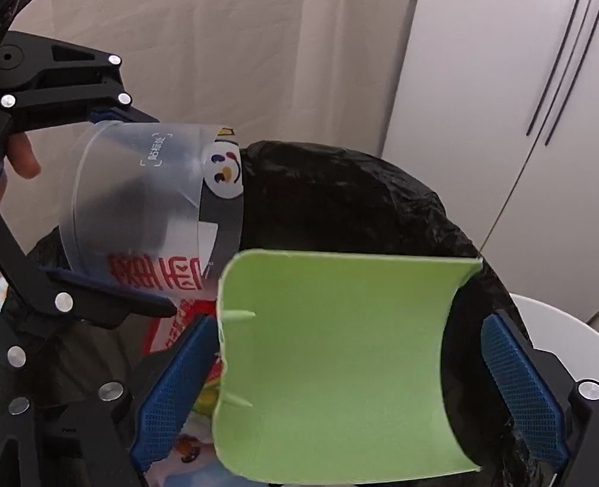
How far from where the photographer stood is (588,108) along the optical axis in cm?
68.5

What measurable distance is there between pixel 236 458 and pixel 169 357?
0.156 feet

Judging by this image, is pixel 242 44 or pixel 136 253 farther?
pixel 242 44

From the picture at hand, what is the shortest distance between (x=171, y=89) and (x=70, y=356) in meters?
0.57

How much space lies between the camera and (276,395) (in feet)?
0.38

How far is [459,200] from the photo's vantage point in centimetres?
117.1

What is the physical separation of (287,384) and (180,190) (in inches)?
2.91

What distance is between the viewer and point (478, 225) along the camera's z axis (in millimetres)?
1164

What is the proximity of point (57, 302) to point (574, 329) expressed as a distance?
1.229ft

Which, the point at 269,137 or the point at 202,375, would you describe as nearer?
the point at 202,375

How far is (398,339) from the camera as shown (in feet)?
0.40

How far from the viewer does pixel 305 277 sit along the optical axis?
0.11 metres

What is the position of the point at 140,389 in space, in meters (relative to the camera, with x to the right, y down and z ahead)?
(-0.040, 0.036, 0.079)

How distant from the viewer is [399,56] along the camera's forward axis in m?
1.05

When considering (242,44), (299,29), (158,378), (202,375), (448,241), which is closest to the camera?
(158,378)

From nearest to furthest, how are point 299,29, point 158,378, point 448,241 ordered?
point 158,378, point 448,241, point 299,29

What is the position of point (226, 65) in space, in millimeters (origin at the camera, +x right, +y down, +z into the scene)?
(-152, -346, 652)

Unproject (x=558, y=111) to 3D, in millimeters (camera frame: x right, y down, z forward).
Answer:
(695, -351, 757)

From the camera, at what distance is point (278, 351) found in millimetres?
115

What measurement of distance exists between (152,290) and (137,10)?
1.795ft

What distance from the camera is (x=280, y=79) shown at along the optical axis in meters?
0.77

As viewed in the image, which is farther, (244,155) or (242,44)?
(242,44)

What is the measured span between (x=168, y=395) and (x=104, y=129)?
0.10 metres
